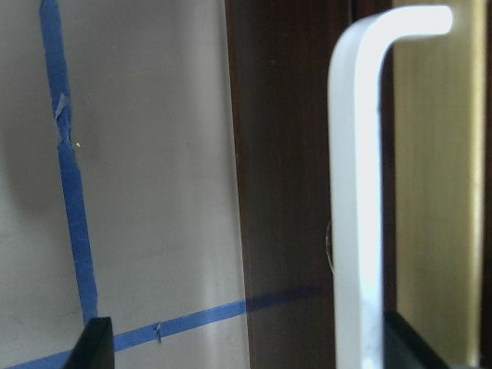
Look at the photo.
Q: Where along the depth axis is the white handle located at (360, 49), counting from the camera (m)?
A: Around 0.127 m.
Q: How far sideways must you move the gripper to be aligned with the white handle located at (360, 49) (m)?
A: Right: 0.033 m.
